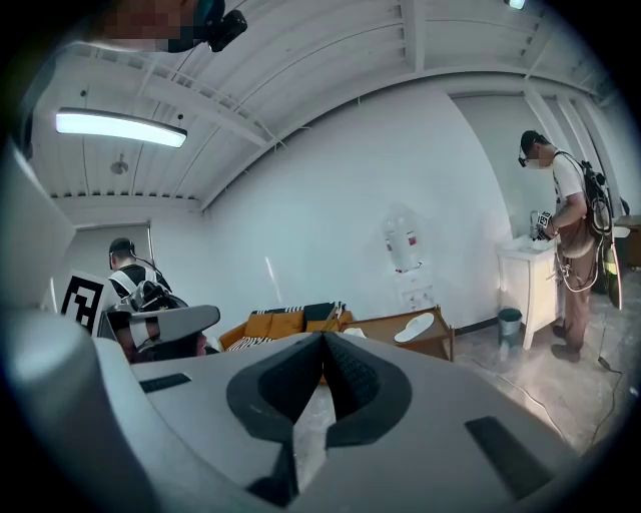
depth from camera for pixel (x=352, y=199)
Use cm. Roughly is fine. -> around 145 centimeters
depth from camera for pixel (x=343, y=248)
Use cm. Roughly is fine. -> around 156 centimeters
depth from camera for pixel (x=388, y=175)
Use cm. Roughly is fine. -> around 128 centimeters
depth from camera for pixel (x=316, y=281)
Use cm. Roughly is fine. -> around 174 centimeters
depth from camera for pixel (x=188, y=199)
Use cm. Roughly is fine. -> around 223 centimeters
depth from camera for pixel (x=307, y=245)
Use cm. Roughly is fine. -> around 173 centimeters
